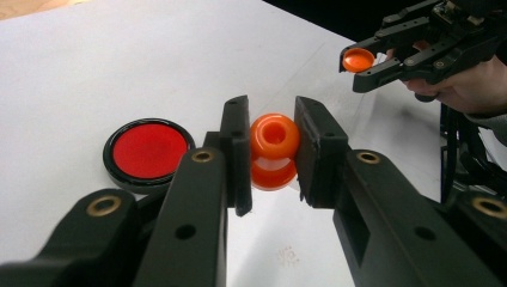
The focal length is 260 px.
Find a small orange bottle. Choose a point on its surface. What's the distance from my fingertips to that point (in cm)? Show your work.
Where the fingertips would meet: pixel (265, 132), depth ≈ 10.8 cm
Small orange bottle: pixel (273, 129), depth ≈ 10.2 cm
Ahead = object depth − fingertip depth = 10.2 − 10.8 = -0.6 cm
Right of the fingertips ≈ 0.3 cm
Down from the fingertips ≈ -0.1 cm
Distance = √(ahead² + right² + down²) = √((-0.6)² + 0.3² + (-0.1)²) = 0.7 cm
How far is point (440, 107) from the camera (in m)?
0.382
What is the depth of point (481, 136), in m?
0.771
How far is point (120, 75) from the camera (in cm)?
27.0
